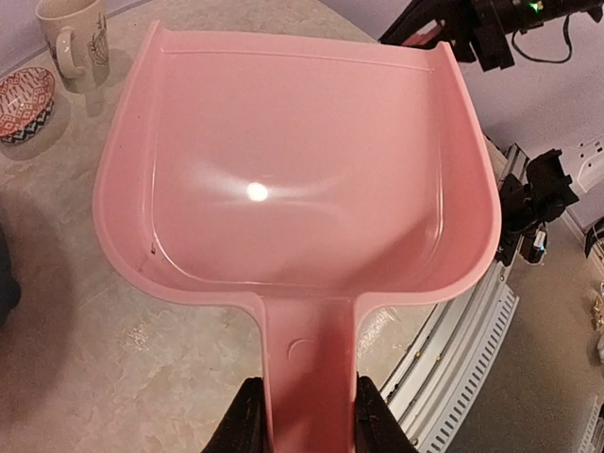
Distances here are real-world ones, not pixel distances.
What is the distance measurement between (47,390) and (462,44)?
48.8 cm

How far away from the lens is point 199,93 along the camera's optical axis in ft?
0.430

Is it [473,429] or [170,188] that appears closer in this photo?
[170,188]

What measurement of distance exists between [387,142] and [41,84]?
454mm

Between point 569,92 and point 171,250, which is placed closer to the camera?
point 171,250

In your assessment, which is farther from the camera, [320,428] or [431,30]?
[431,30]

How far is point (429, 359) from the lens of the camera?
0.368m

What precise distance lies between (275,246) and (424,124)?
0.086 meters

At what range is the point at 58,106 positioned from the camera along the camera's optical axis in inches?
14.04

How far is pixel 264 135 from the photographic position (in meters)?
0.132

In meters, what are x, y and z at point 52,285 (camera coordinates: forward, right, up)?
(0.281, -0.266, -0.062)

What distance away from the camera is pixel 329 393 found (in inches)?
3.03

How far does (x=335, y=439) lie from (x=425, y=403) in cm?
35.2

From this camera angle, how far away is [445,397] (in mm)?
351

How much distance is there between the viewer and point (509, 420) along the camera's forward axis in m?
0.358

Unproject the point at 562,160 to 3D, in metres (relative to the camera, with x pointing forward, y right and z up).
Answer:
(0.363, 0.365, 0.093)

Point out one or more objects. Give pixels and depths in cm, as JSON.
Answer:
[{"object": "cream mug", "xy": [71, 39], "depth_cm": 28.2}, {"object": "patterned bowl", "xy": [24, 103], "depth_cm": 32.3}, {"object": "pink dustpan", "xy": [293, 170], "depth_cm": 13.1}]

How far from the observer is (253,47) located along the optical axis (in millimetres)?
136
